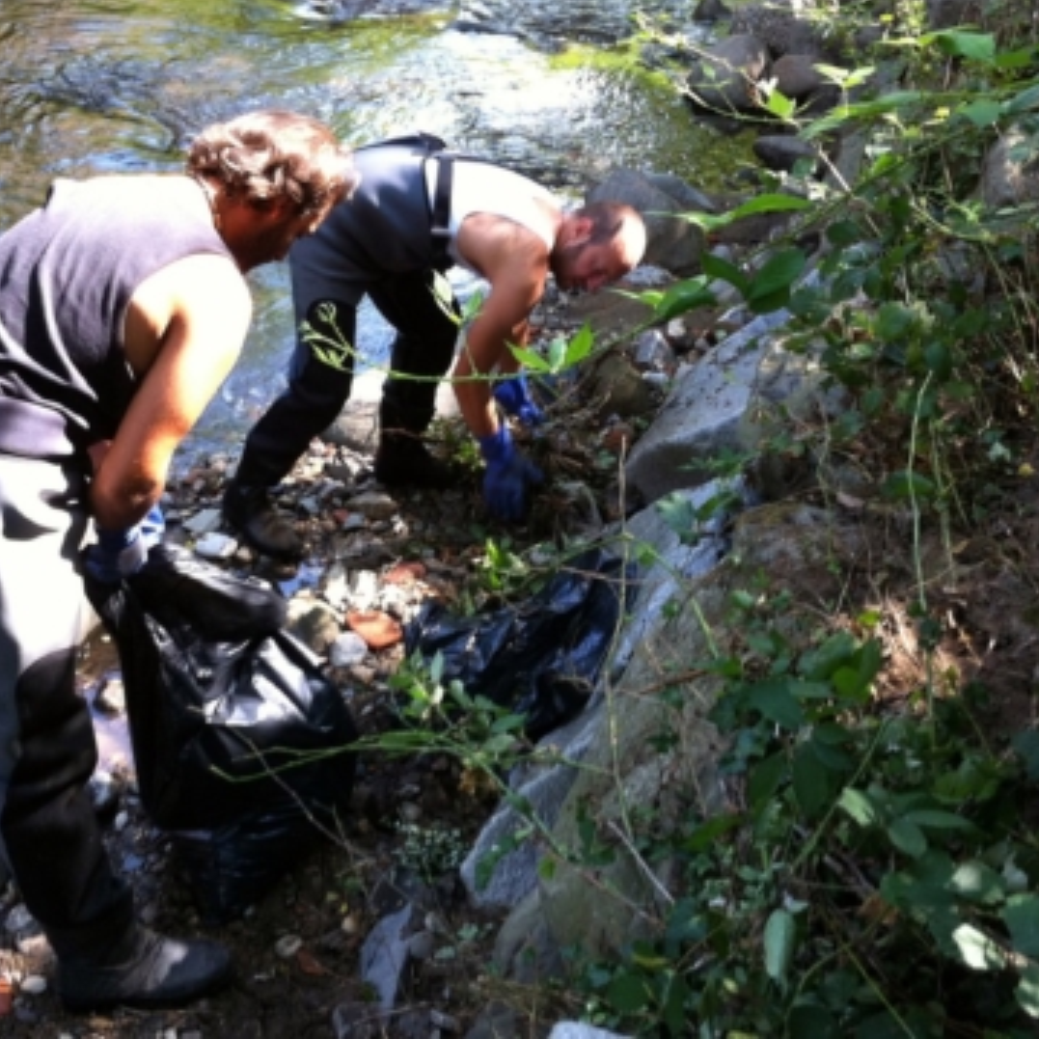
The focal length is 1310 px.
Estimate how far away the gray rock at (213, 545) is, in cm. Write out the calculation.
Edge pixels: (194, 544), (238, 544)
Physical size ~ 12.9 cm
Size in the image = 238 - 194 = 44 px
Distance from the camera = focal length * physical size / size in the image = 1310 * 12.9 / 44 = 384.1 cm
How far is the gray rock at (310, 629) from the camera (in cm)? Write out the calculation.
Edge pixels: (289, 600), (334, 641)
Physical size ~ 16.2 cm
Size in the image = sqrt((334 - 289)**2 + (641 - 600)**2) = 61 px
Distance from the camera = focal length * physical size / size in the image = 1310 * 16.2 / 61 = 347.9 cm
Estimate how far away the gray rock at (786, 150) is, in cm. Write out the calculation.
Edge pixels: (752, 149), (812, 154)
Physical size ~ 28.5 cm
Size in the image = sqrt((812 - 752)**2 + (154 - 149)**2) = 60 px
Distance from the camera = focal length * physical size / size in the image = 1310 * 28.5 / 60 = 622.2 cm
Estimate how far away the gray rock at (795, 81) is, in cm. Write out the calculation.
Edge pixels: (772, 78), (825, 78)
Physical size ~ 27.6 cm
Size in the image = 825 - 772 = 53 px
Distance from the camera = focal length * physical size / size in the image = 1310 * 27.6 / 53 = 682.2 cm
